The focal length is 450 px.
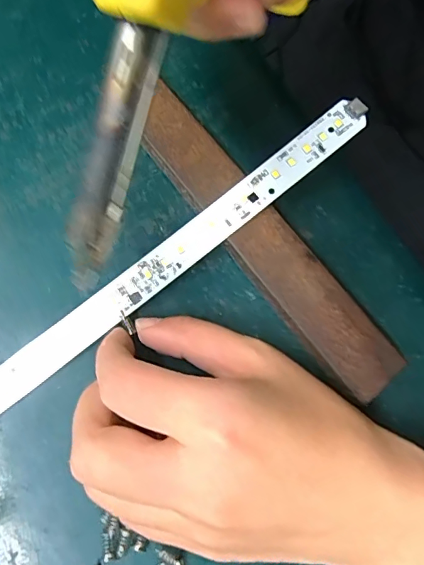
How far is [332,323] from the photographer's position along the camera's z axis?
0.736 feet

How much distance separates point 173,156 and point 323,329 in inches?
4.28

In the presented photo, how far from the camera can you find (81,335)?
0.22m

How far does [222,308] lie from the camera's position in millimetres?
237

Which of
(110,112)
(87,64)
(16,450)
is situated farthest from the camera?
(87,64)

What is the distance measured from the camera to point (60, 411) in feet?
0.72

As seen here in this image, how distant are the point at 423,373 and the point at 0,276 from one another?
209 millimetres

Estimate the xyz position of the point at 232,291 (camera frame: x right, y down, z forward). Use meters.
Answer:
(0.008, 0.001, 0.237)

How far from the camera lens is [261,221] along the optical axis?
0.742ft

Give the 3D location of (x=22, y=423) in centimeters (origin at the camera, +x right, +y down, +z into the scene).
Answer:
(-8.8, 6.0, 21.5)

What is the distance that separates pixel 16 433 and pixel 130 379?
0.08 metres

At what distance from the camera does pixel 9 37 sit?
0.801 ft

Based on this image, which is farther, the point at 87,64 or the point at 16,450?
the point at 87,64

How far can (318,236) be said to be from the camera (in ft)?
0.81

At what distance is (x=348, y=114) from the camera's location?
22.0cm

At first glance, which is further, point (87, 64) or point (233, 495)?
point (87, 64)

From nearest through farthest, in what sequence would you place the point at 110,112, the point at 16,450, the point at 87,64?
the point at 110,112, the point at 16,450, the point at 87,64

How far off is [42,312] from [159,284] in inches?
2.34

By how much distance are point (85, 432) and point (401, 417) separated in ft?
0.47

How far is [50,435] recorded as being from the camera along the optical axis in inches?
8.56

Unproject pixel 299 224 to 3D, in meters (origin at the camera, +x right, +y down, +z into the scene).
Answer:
(0.044, -0.035, 0.247)

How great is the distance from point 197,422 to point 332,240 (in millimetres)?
127
